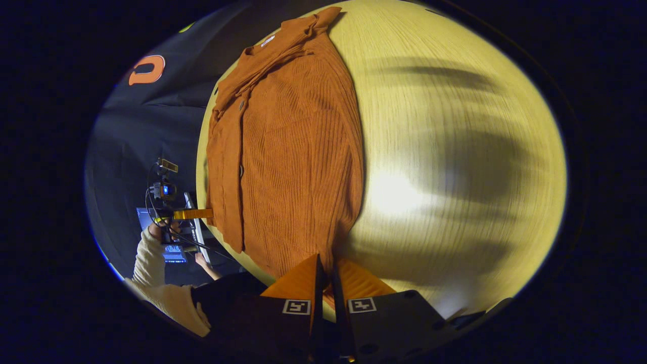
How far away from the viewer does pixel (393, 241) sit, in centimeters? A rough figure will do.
Approximately 11cm.

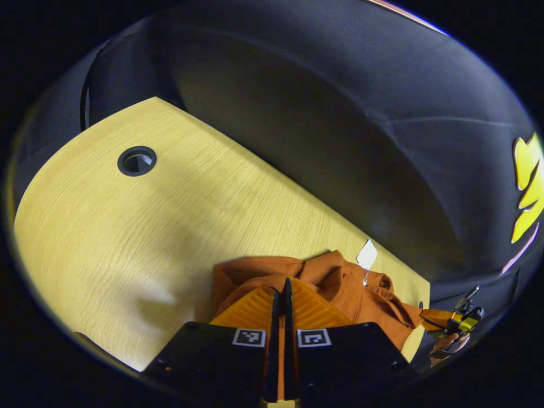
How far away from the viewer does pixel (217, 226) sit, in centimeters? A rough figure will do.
Approximately 21cm.

